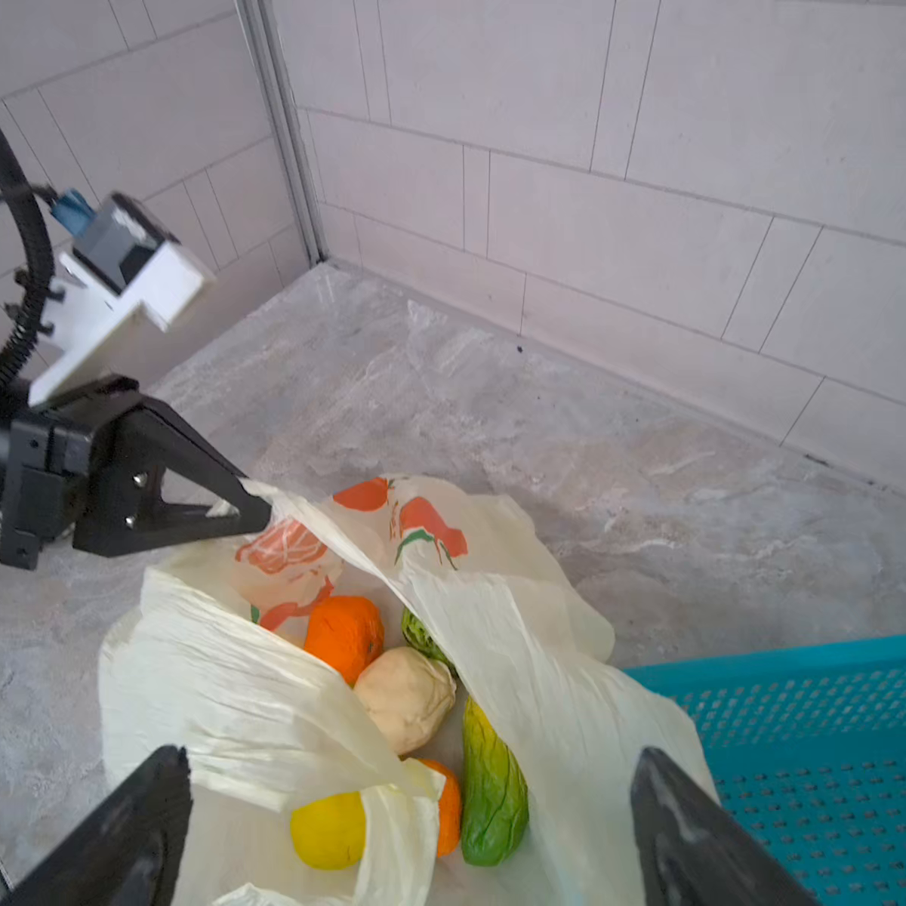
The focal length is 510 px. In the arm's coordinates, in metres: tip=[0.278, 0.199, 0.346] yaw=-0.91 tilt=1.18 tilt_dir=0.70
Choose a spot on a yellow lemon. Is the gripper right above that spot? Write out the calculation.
Yellow lemon: pixel (328, 825)
Spot straight below the gripper: (460, 895)
Gap right in the image ≈ -0.081 m
Gap up in the image ≈ 0.033 m
Image right, in the arm's axes = (cos(yaw), sin(yaw)) = (cos(-0.91), sin(-0.91)) = (0.614, -0.790)
Image up, in the arm's axes = (-sin(yaw), cos(yaw)) = (0.790, 0.614)
Move = gap right · image right + gap up · image up = -0.081 · (0.614, -0.790) + 0.033 · (0.790, 0.614) = (-0.024, 0.084) m
Target = tip + move = (0.278, 0.199) + (-0.024, 0.084) = (0.254, 0.283) m
Distance to move = √((-0.024)² + 0.084²) = 0.087 m
Lined up (within 0.02 m)? 0.087 ≥ 0.02, so no
